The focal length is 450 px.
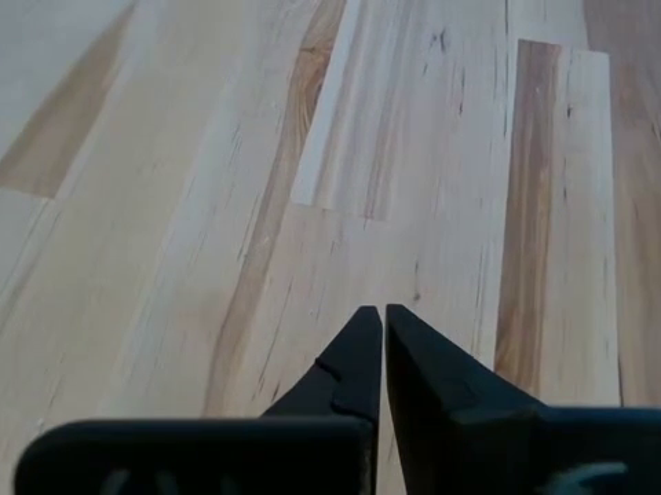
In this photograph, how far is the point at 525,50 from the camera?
0.216 meters

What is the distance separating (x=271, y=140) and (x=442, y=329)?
0.107 meters

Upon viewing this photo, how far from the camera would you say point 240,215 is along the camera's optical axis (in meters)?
0.182

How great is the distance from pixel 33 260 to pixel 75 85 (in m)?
0.087

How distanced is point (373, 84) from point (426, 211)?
0.226 feet

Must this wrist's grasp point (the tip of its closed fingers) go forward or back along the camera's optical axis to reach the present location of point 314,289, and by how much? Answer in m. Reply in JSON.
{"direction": "forward", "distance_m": 0.061}

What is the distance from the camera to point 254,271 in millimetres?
173

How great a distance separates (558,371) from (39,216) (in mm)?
209

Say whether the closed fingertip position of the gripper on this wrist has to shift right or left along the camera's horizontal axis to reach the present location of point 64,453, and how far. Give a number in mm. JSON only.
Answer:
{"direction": "left", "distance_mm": 34}

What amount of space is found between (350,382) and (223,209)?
0.130 metres

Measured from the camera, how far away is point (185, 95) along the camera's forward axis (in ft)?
0.676

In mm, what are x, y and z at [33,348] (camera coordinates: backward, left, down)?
(-162, 107, 36)

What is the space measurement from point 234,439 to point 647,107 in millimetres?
241

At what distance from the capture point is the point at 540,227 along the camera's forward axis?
0.179 m

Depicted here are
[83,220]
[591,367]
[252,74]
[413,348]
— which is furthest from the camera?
[252,74]

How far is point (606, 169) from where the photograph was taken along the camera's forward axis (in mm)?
190

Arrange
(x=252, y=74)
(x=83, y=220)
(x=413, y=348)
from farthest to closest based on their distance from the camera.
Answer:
(x=252, y=74) → (x=83, y=220) → (x=413, y=348)

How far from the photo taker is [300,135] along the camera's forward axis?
0.197 m

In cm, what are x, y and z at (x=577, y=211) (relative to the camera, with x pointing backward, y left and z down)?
(-18.2, -10.2, -1.5)

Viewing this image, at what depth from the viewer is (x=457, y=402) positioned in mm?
61

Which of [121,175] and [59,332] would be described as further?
[121,175]

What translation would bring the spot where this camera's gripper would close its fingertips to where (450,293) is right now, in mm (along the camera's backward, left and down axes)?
(-60, -33, -1)

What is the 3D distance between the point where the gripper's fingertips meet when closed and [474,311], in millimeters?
71

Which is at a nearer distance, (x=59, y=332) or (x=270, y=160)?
(x=59, y=332)

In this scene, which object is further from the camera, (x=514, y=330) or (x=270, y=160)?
(x=270, y=160)

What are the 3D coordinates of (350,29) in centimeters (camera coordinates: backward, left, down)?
(-22.2, -1.0, -10.9)

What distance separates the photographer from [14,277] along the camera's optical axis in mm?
172
